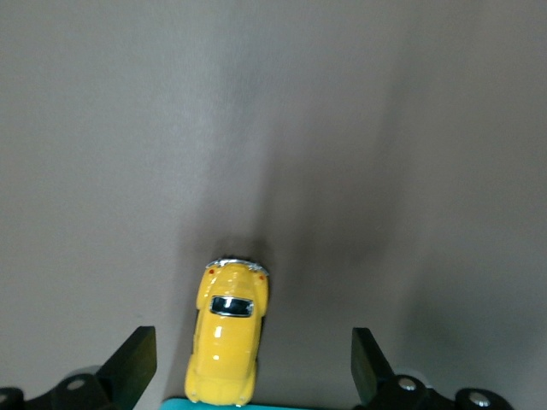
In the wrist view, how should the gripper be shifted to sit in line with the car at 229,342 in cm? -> Left by 1.8 cm / down by 2.2 cm
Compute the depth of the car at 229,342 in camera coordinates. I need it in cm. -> 19.9 cm
